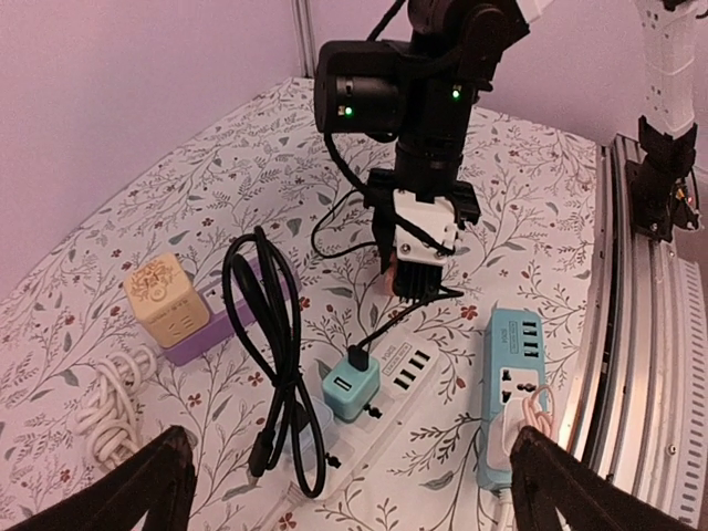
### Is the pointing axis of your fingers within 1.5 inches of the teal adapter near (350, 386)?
No.

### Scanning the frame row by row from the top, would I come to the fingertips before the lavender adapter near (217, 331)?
No.

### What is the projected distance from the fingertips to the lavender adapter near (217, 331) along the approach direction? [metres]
0.22 metres.

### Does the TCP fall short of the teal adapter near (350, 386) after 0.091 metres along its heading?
Yes.

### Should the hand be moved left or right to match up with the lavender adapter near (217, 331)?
Left.

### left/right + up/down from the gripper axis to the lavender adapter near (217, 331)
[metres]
Left 0.13 metres / down 0.12 metres.

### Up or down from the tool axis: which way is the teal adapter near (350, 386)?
Down.

